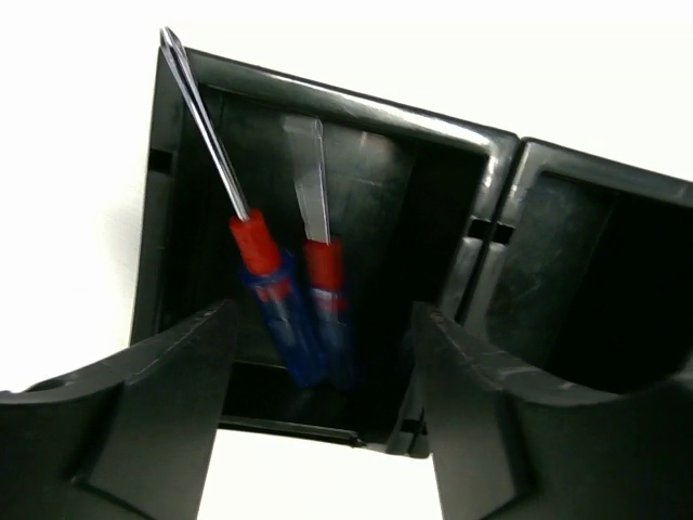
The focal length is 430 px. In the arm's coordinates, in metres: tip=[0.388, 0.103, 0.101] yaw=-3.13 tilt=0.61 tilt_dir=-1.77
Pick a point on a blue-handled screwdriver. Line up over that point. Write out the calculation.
Blue-handled screwdriver: at (267, 271)
Going straight down, the gripper lands at: (313, 271)
Offset right in the image ≈ -0.020 m
Offset up in the image ≈ 0.005 m
Image right, in the arm's axes = (cos(yaw), sin(yaw)) = (cos(-3.13), sin(-3.13)) = (-1.000, -0.012)
Image up, in the arm's axes = (-sin(yaw), cos(yaw)) = (0.012, -1.000)
Move = offset right * image right + offset up * image up = -0.020 * (-1.000, -0.012) + 0.005 * (0.012, -1.000) = (0.020, -0.005) m
New position = tip + move = (0.388, 0.103) + (0.020, -0.005) = (0.408, 0.098) m
Length of the move = sqrt(0.020^2 + (-0.005)^2) = 0.021 m
Lined up before moving (within 0.02 m)? 0.021 >= 0.02, so no
